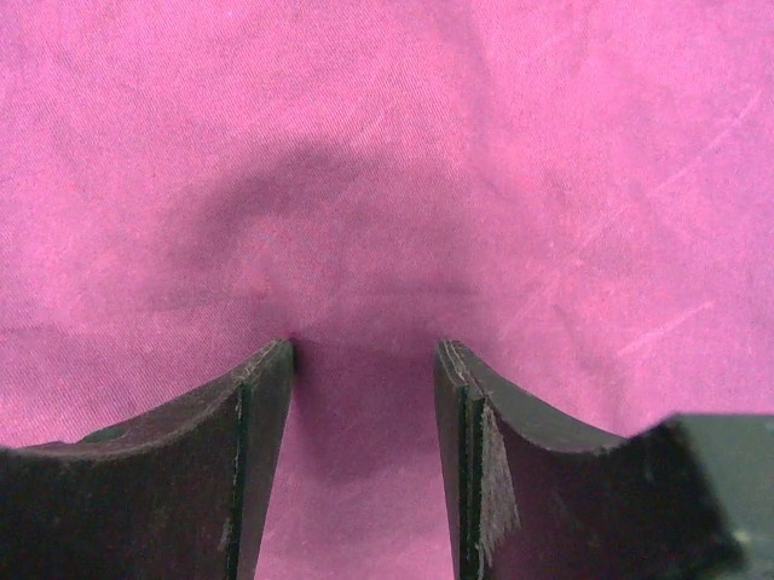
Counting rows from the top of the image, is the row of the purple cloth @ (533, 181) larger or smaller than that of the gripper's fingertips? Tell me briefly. The row number is smaller for the purple cloth @ (533, 181).
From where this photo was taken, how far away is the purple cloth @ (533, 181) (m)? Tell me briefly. 0.149 m or so.
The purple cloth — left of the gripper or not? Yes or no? No.
